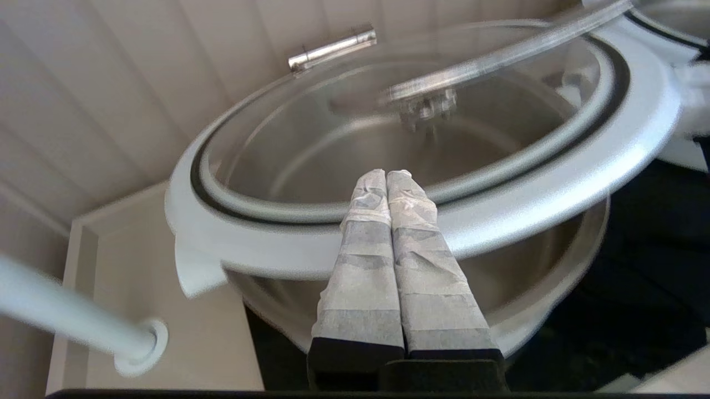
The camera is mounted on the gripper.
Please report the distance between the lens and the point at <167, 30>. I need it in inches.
Looking through the camera, the point at <167, 30> is about 15.8 in away.

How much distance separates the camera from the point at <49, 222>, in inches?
The camera sees the point at <49, 222> at a depth of 18.3 in.

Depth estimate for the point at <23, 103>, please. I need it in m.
The depth of the point at <23, 103> is 0.392 m.

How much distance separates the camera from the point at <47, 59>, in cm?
Seen from the camera, the point at <47, 59> lies at a depth of 37.7 cm.

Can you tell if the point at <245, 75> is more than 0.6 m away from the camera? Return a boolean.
False

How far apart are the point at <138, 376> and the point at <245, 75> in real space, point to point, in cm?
The distance of the point at <138, 376> from the point at <245, 75> is about 36.3 cm.

